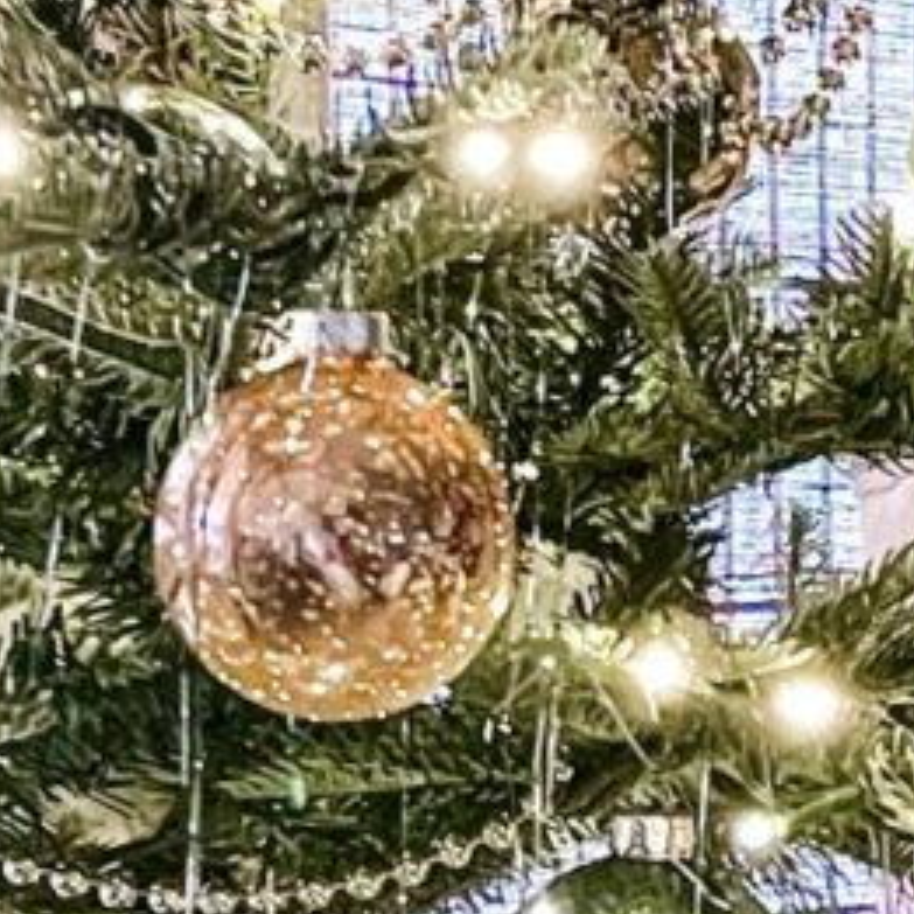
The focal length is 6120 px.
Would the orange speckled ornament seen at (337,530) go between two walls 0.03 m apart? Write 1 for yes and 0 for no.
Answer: 0
